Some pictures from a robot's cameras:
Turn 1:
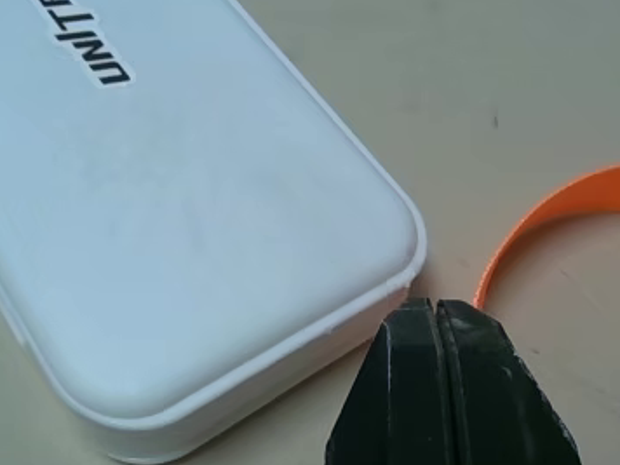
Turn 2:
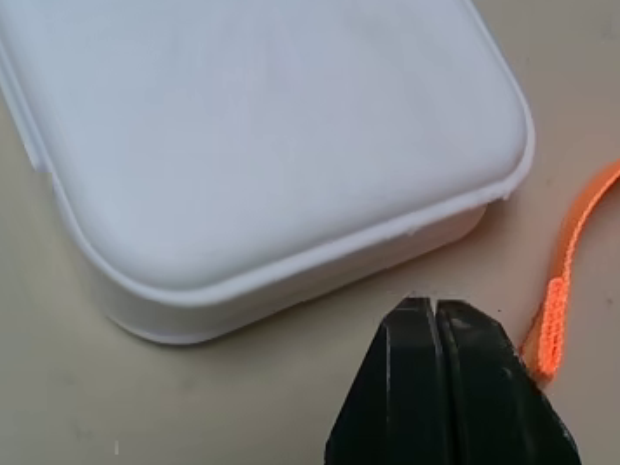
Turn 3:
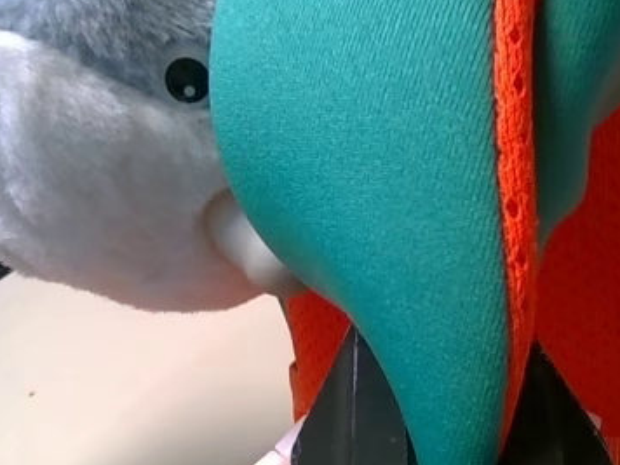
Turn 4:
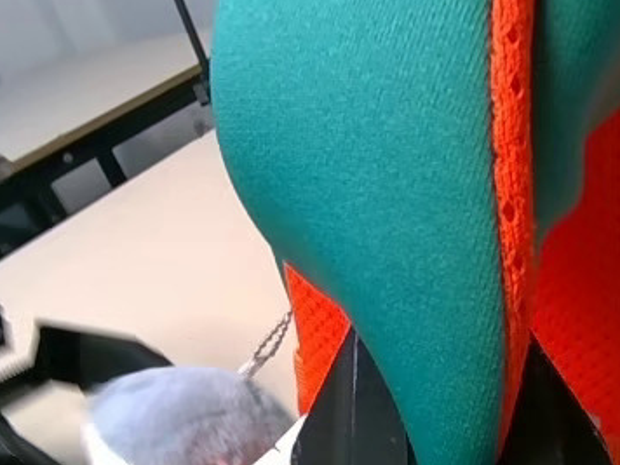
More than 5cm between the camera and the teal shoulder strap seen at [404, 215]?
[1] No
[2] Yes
[2]
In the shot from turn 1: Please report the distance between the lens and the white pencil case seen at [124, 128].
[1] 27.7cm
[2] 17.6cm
[2]
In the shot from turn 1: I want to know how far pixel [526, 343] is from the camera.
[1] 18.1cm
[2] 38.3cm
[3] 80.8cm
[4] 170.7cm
[1]
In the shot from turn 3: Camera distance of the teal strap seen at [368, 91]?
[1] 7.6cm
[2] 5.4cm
[1]
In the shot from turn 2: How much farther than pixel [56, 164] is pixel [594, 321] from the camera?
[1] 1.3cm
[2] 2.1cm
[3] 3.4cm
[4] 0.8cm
[3]
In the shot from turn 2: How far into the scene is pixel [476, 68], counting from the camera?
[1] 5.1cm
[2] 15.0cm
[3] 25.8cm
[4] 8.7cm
[2]
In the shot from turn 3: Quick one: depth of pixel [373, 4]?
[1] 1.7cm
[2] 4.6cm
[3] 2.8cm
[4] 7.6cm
[4]
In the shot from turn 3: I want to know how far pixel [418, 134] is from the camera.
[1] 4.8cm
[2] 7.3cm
[2]
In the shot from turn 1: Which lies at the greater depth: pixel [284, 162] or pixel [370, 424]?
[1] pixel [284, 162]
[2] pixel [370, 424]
[1]
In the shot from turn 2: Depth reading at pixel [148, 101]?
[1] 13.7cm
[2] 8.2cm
[1]
